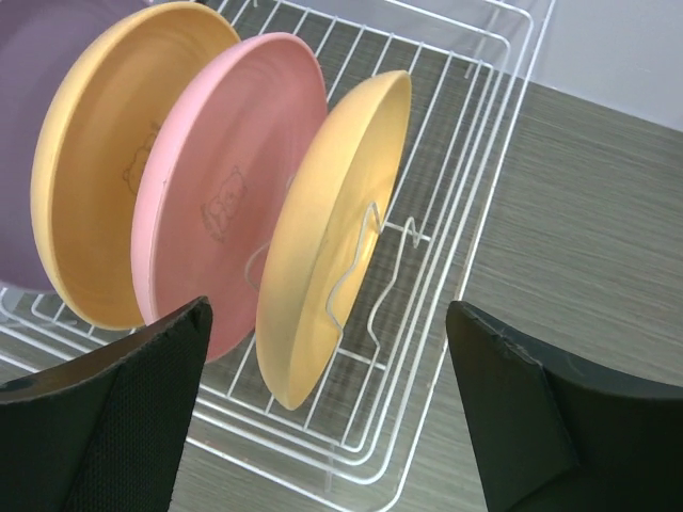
What's the depth of the rack at x=470, y=128 in this frame?
=> 395 millimetres
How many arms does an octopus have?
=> An octopus has eight arms.
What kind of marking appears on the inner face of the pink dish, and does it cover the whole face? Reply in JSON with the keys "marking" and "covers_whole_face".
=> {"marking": "small line drawing of a cartoon figure", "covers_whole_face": false}
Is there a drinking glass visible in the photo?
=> No, there is no drinking glass visible in the photo.
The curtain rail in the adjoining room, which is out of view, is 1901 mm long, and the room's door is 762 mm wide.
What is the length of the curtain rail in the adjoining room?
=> 1901 mm
How far away from the viewer does point x=548, y=392 sit?
=> 80 millimetres
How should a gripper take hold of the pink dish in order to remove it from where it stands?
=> Grip the rim and lift upwards.
